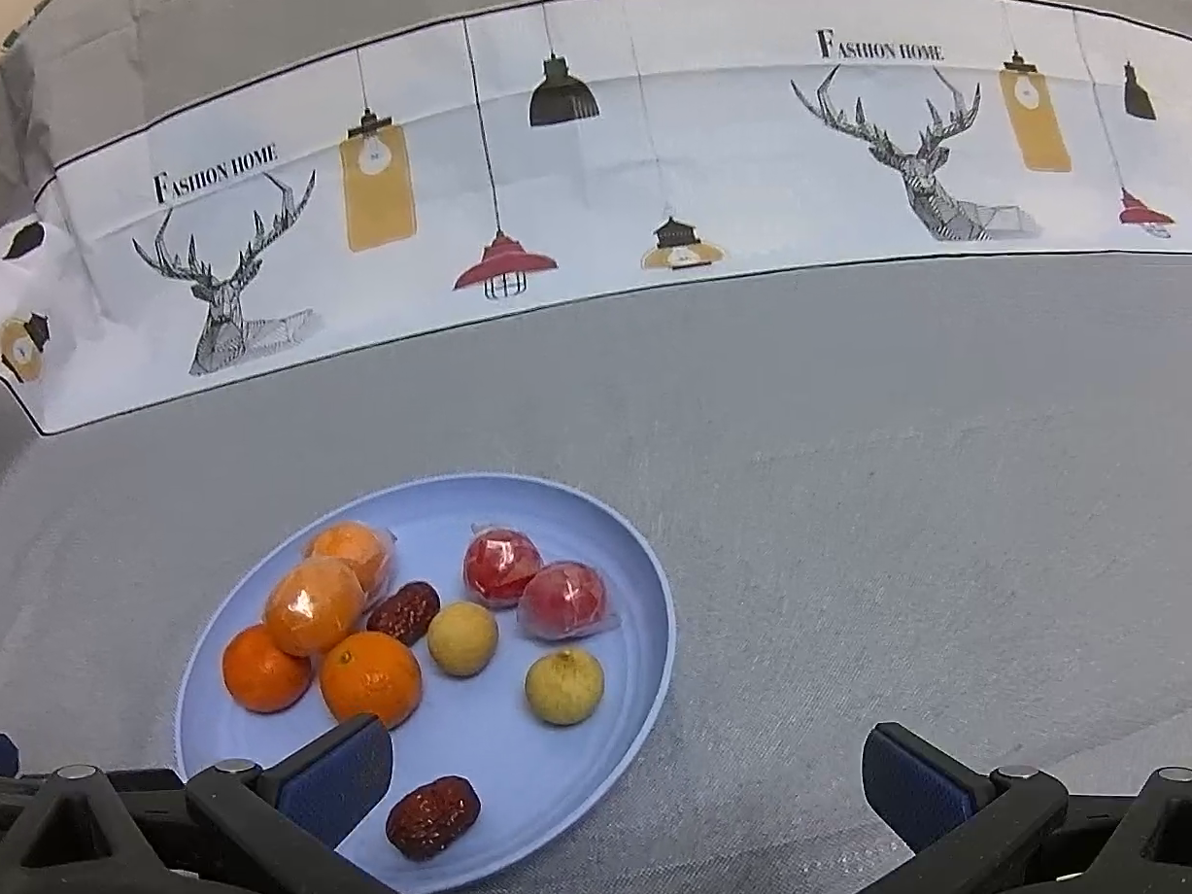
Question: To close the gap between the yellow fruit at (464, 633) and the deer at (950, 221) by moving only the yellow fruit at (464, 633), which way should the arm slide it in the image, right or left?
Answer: right

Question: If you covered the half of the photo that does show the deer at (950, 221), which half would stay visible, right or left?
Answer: left

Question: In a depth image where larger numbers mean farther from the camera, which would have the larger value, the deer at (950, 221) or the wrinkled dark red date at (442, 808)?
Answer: the deer

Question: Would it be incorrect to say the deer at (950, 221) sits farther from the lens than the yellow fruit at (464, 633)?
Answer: no

